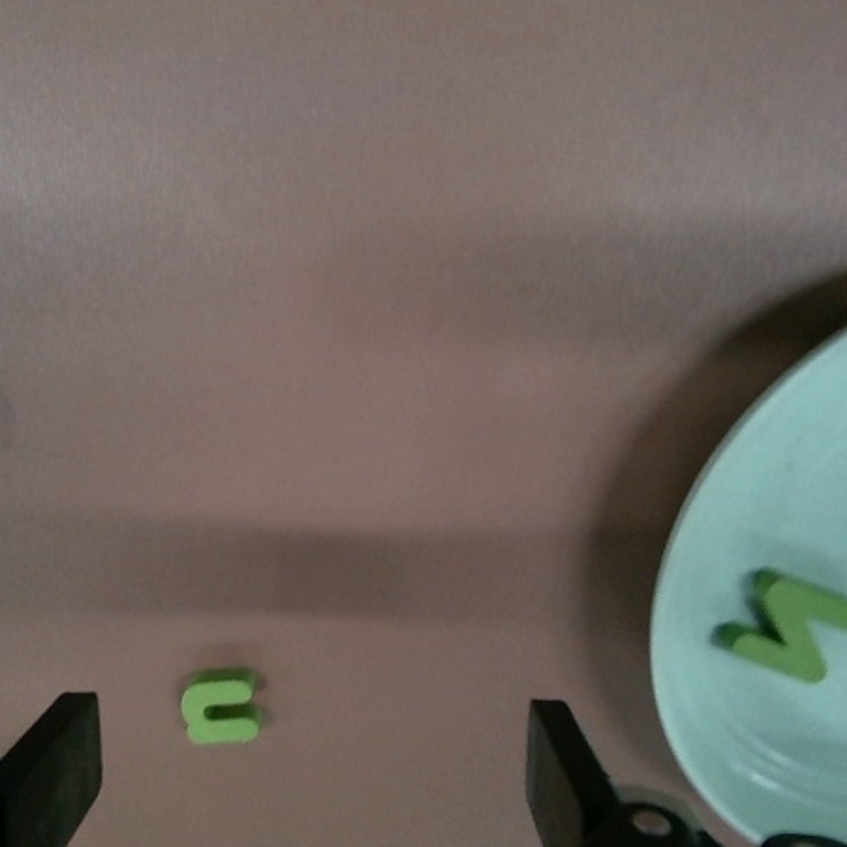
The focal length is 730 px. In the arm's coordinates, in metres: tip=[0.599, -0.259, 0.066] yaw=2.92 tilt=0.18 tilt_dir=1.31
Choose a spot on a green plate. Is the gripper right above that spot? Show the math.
Green plate: pixel (829, 489)
Where the gripper would land: (329, 593)
Offset right in the picture ≈ 0.152 m
Offset up in the picture ≈ 0.034 m
Picture right, in the arm's axes = (cos(yaw), sin(yaw)) = (cos(2.92), sin(2.92)) = (-0.976, 0.220)
Picture up, in the arm's axes = (-sin(yaw), cos(yaw)) = (-0.220, -0.976)
Move = offset right × picture right + offset up × picture up = 0.152 × (-0.976, 0.220) + 0.034 × (-0.220, -0.976) = (-0.156, 0.000) m
New position = tip + move = (0.599, -0.259) + (-0.156, 0.000) = (0.443, -0.259) m
Distance to move = √((-0.156)² + 0.000²) = 0.156 m
Lined up (within 0.02 m)? 0.156 ≥ 0.02, so no
